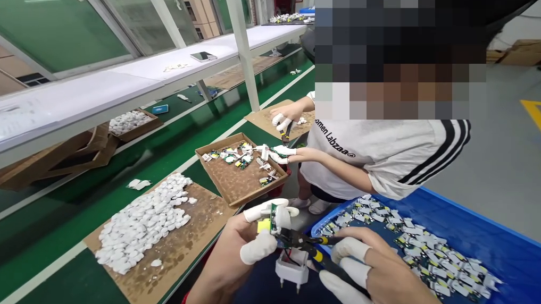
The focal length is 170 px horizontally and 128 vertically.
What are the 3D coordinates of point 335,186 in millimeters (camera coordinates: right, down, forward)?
(214, 148, 581)

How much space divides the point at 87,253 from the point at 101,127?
0.713m

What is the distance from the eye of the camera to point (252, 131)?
40.56 inches

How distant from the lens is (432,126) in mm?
290

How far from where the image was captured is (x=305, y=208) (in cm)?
138.4

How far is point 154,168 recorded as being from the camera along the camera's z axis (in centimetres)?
82.5

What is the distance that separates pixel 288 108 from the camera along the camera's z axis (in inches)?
18.61

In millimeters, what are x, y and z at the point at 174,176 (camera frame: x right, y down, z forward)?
(-411, 135, 714)

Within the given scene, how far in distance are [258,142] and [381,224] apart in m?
0.857

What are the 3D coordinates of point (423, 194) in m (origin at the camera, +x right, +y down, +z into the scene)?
(0.613, 0.225, 0.719)

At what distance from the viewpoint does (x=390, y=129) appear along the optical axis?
337mm

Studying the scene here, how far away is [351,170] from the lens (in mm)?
417

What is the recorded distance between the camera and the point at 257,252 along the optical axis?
0.163 meters

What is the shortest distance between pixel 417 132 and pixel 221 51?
0.834 meters

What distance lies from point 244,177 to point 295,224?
80.2 centimetres

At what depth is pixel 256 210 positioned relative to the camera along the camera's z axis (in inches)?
8.62
